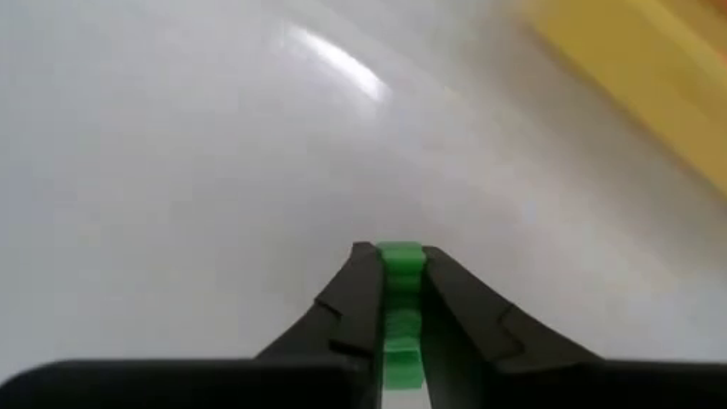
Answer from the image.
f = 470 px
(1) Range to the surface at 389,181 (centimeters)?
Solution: 15.4 centimeters.
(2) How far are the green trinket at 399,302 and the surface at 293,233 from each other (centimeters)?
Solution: 6.5 centimeters.
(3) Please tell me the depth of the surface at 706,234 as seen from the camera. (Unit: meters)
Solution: 0.159 meters.
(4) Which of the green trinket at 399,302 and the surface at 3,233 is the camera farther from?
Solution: The surface at 3,233.
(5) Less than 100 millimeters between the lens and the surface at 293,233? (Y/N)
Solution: N.
